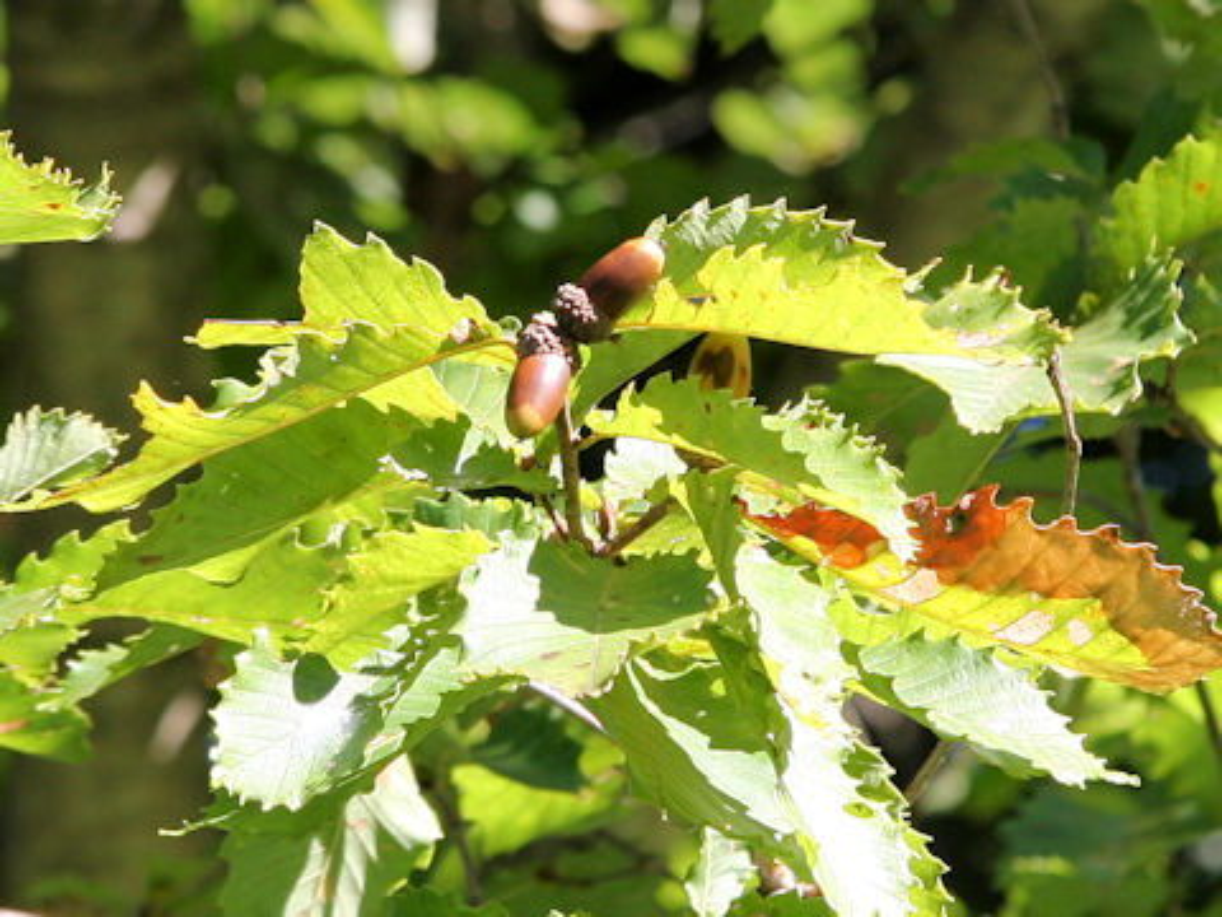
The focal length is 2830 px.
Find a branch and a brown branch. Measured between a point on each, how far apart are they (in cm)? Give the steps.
Branch: pixel (1067, 434), depth ≈ 66.9 cm
Brown branch: pixel (637, 528), depth ≈ 61.6 cm
Difference in the image plane ≈ 10.4 cm
Depth difference = 66.9 − 61.6 = 5.3 cm
Straight-line distance = √(difference in the image plane² + depth difference²) = √(10.4² + 5.3²) = 11.7 cm
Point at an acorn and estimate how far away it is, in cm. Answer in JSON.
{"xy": [538, 378], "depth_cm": 56.8}
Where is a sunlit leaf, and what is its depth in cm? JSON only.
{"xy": [818, 291], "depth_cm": 56.2}
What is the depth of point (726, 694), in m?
0.58
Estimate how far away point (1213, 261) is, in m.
0.80
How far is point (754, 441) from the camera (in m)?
0.57
